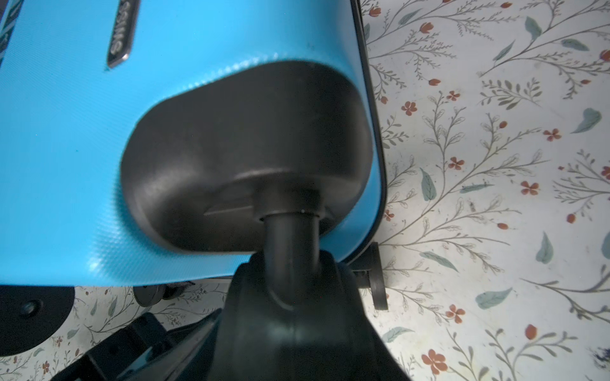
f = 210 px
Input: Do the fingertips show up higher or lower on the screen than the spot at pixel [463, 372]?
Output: Higher
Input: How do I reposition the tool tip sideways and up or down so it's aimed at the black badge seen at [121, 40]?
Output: Left 69 mm, then up 98 mm
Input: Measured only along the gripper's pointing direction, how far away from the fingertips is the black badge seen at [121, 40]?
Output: 42 mm
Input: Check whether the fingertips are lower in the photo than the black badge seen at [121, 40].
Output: Yes
